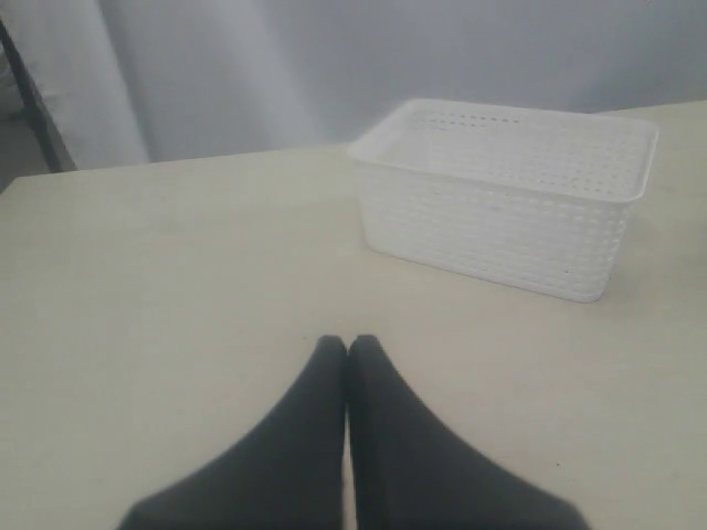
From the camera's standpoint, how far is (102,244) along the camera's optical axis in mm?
459

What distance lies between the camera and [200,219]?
485 mm

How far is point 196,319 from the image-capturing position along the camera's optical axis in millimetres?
372

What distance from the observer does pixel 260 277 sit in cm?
40.6

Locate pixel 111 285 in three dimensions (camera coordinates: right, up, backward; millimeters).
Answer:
(-180, -34, -410)

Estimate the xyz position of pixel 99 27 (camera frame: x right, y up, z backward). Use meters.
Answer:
(-0.292, 0.248, -0.638)

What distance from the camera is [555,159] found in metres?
0.453

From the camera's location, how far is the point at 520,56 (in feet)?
2.479

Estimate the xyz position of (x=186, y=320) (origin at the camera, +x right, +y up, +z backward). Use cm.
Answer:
(-11.3, -5.5, -37.1)

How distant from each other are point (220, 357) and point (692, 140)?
1.658 feet

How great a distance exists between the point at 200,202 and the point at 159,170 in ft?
0.313

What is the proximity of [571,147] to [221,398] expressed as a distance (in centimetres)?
33.0

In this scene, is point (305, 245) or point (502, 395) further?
point (305, 245)

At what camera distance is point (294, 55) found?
0.707 meters

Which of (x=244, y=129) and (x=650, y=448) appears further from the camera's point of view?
(x=244, y=129)

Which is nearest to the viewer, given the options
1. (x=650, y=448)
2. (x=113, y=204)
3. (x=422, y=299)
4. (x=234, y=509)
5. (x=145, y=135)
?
(x=234, y=509)

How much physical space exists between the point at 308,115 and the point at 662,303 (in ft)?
1.715

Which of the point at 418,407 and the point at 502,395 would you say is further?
the point at 502,395

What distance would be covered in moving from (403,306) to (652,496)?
0.564 ft

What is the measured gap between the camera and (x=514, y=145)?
46.7 cm

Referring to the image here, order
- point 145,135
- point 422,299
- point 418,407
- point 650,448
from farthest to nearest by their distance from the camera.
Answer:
point 145,135, point 422,299, point 650,448, point 418,407

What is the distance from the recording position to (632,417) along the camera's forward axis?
28.5cm

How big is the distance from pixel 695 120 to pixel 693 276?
303 millimetres
